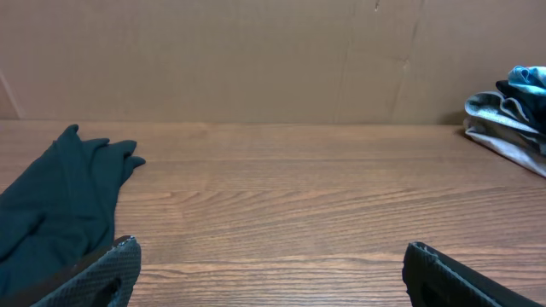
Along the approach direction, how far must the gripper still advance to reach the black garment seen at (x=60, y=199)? 8.4 inches
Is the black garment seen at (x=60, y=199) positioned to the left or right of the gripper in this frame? left
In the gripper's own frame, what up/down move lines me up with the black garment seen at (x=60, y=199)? down: 5.2 inches
